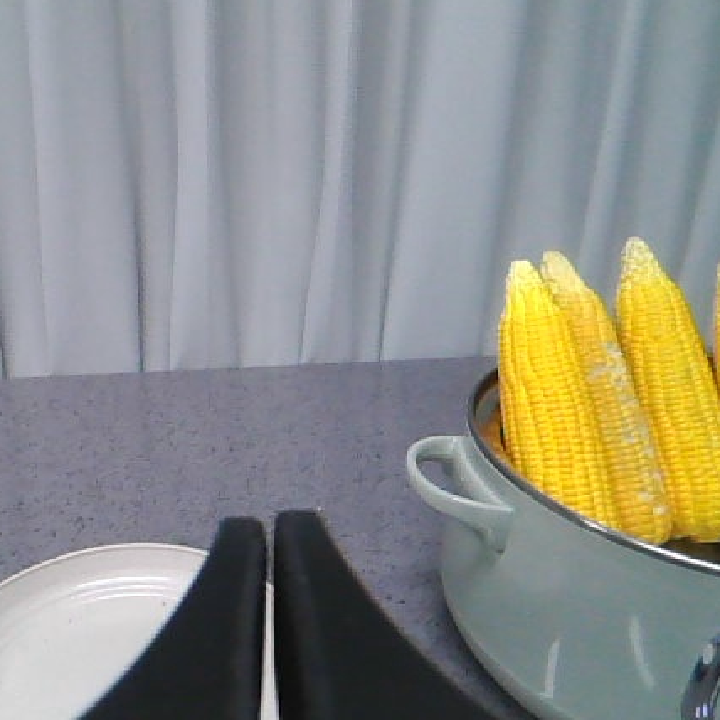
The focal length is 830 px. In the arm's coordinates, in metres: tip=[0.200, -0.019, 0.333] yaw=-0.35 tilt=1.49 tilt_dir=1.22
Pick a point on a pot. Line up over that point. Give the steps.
Pot: at (672, 658)
Spot straight below the gripper: below the image
Gap right in the image ≈ 0.173 m
Gap up in the image ≈ 0.159 m
Image right, in the arm's axes = (cos(yaw), sin(yaw)) = (cos(-0.35), sin(-0.35)) = (0.939, -0.343)
Image up, in the arm's axes = (-sin(yaw), cos(yaw)) = (0.343, 0.939)
Move = gap right × image right + gap up × image up = 0.173 × (0.939, -0.343) + 0.159 × (0.343, 0.939) = (0.217, 0.090) m
New position = tip + move = (0.200, -0.019) + (0.217, 0.090) = (0.417, 0.071) m
Length of the move = √(0.217² + 0.090²) = 0.235 m
Lined up before moving (within 0.02 m)? 0.235 ≥ 0.02, so no
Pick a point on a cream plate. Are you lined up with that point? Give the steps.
Cream plate: at (54, 633)
Spot straight below the gripper: below the image
Gap right in the image ≈ -0.109 m
Gap up in the image ≈ 0.258 m
Image right, in the arm's axes = (cos(yaw), sin(yaw)) = (cos(-0.35), sin(-0.35)) = (0.939, -0.343)
Image up, in the arm's axes = (-sin(yaw), cos(yaw)) = (0.343, 0.939)
Move = gap right × image right + gap up × image up = -0.109 × (0.939, -0.343) + 0.258 × (0.343, 0.939) = (-0.014, 0.280) m
New position = tip + move = (0.200, -0.019) + (-0.014, 0.280) = (0.186, 0.261) m
Length of the move = √((-0.014)² + 0.280²) = 0.280 m
Lined up (within 0.02 m)? 0.280 ≥ 0.02, so no
